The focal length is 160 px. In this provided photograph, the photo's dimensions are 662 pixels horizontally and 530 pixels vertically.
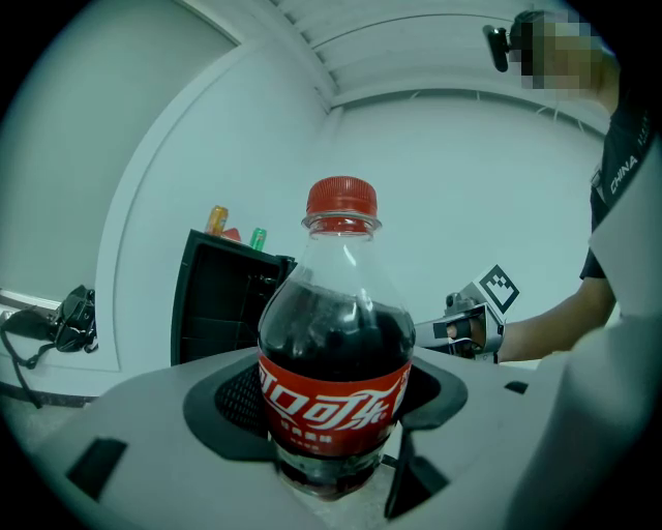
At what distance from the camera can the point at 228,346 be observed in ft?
2.409

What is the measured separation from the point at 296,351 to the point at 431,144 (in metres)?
1.301

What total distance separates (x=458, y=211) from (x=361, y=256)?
88.6 cm

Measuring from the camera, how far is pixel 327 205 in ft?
0.258

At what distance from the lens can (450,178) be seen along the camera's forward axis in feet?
2.267

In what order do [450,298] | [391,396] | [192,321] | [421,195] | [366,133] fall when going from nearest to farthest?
[391,396]
[450,298]
[192,321]
[421,195]
[366,133]

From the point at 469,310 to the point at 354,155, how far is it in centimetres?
129.0

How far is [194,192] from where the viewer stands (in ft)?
1.994

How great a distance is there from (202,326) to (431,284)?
45.13 inches

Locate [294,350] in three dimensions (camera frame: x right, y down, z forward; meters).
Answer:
(-0.016, 0.037, 0.062)

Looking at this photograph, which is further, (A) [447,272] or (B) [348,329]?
(A) [447,272]

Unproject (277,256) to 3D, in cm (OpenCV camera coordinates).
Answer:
(-23.4, -3.8, 64.7)

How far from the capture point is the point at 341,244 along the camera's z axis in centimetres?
7.8

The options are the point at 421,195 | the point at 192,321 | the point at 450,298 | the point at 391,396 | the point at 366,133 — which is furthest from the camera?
the point at 366,133

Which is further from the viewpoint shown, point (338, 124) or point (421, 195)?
point (338, 124)

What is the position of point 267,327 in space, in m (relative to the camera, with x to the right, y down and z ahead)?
(-0.033, 0.032, 0.073)

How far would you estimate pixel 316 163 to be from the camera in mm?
1247

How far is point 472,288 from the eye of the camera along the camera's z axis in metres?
0.167

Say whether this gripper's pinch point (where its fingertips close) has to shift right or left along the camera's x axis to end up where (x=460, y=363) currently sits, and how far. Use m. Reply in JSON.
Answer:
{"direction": "right", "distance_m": 0.061}

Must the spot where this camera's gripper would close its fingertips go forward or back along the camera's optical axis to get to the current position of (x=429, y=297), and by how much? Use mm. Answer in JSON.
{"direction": "forward", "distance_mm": 535}

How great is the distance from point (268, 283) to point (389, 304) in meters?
0.655

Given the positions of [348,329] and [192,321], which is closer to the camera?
[348,329]

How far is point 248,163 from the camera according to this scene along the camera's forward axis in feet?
2.670

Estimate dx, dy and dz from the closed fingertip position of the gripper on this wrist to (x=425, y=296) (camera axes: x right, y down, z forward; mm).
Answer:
(425, 94, 545)

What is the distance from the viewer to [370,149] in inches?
39.92

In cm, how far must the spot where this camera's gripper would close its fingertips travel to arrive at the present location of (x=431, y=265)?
73.1

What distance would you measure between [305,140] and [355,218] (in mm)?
1536
